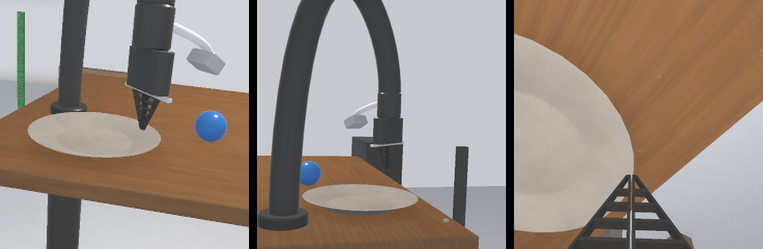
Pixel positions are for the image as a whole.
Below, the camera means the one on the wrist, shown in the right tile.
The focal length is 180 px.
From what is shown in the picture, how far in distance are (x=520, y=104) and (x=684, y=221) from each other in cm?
198.0

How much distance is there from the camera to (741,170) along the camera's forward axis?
149.0cm

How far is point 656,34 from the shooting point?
0.149m

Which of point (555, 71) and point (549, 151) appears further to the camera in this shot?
point (549, 151)

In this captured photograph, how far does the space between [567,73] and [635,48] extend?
2.31 inches

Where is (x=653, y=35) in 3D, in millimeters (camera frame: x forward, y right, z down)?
(149, 11, -71)

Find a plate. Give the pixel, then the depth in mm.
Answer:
(528, 134), 186 mm

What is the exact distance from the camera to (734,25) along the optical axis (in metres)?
0.149

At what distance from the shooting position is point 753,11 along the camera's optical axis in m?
0.145

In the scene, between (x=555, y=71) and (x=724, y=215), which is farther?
(x=724, y=215)

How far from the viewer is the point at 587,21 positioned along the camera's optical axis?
14.2 centimetres

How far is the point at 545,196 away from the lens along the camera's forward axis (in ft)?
0.763

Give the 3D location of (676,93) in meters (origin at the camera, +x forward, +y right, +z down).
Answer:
(0.175, 0.035, -0.029)

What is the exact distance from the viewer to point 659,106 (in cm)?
18.0

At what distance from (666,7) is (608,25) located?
46mm

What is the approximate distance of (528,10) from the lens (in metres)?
0.136

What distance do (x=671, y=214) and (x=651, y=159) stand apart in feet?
5.754

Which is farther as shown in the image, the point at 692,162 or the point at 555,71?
the point at 692,162
